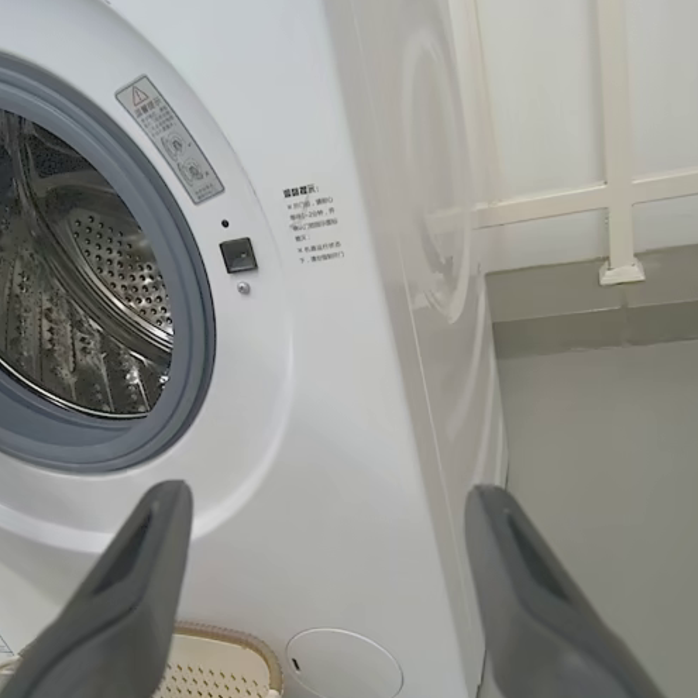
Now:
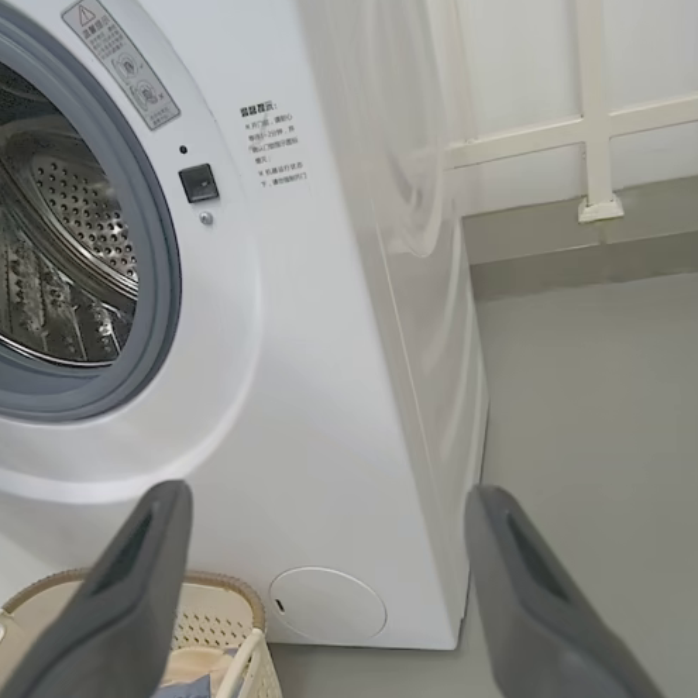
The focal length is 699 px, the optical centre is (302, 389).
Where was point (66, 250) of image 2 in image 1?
[98, 299]
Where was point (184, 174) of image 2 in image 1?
[224, 245]
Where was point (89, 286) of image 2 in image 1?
[118, 335]
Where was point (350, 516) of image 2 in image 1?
[370, 580]
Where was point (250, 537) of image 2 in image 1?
[269, 596]
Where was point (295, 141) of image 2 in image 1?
[334, 222]
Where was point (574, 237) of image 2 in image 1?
[596, 300]
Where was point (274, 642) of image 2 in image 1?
out of view
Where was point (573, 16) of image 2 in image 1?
[597, 85]
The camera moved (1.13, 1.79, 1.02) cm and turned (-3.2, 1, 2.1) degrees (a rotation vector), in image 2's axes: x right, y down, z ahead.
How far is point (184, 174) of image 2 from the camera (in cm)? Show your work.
In image 1: (224, 245)
Lens distortion: small
Without the rotation = (224, 245) rotated by (3.2, -1, -2.1) degrees = (204, 207)
Disparity in y = 207 − 174 = 33 px
Pixels from centre = 207 − 389 = -182 px
Depth = (focal length × move down − pixels from centre × move ahead) ÷ disparity = (699 × 1.79 − (-182) × 1.02) ÷ 33 = (1251.21 − (-185.64)) ÷ 33 = 1436.85 ÷ 33 = 43.5 cm
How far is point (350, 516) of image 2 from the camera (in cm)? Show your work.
In image 1: (370, 580)
Lens distortion: small
Without the rotation = (370, 580) rotated by (3.2, -1, -2.1) degrees = (363, 536)
Disparity in y = 536 − 516 = 20 px
Pixels from centre = 536 − 389 = 147 px
Depth = (focal length × move down − pixels from centre × move ahead) ÷ disparity = (699 × 1.79 − 147 × 1.02) ÷ 20 = (1251.21 − 149.94) ÷ 20 = 1101.27 ÷ 20 = 55.1 cm
